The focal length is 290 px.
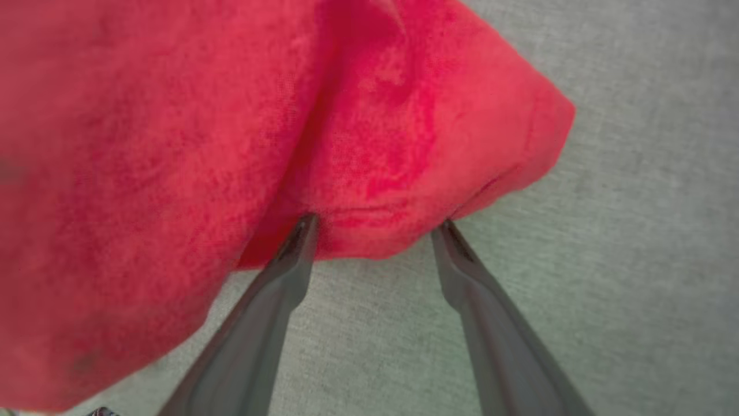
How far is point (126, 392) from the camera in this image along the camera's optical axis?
0.464ft

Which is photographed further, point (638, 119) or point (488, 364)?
point (638, 119)

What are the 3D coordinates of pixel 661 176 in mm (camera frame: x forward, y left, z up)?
(93, -103, 9)

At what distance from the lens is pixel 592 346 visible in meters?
0.10

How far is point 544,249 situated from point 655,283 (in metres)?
0.04

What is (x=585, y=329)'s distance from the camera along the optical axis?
0.321 ft

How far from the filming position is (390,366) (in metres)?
0.11

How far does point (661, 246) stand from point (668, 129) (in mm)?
41

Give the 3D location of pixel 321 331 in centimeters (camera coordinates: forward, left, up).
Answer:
(11.3, 1.9, -5.2)

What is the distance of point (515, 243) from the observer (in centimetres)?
10.0

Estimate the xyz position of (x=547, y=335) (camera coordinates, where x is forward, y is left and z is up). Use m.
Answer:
(0.100, -0.065, -0.048)

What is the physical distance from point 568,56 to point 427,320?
0.11m

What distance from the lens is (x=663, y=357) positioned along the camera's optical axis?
0.09 meters

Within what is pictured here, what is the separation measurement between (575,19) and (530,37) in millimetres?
18

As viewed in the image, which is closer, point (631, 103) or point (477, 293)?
point (477, 293)

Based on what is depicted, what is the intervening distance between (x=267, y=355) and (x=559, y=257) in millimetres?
99

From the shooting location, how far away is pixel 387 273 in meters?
0.11

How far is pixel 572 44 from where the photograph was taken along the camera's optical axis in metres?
0.10

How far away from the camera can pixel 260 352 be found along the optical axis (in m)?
0.06

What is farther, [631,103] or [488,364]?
[631,103]

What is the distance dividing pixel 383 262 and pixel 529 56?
0.09m
